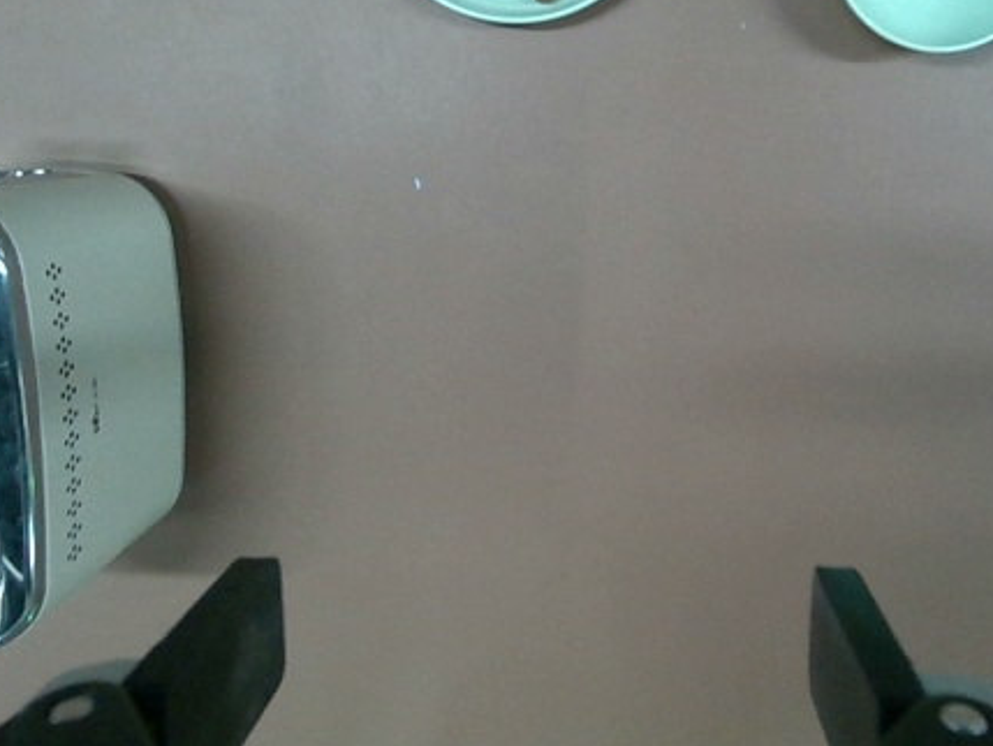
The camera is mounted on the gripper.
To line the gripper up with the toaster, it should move 28.3 centimeters left and 2.8 centimeters up.
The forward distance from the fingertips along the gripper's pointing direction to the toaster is 28.4 centimeters.
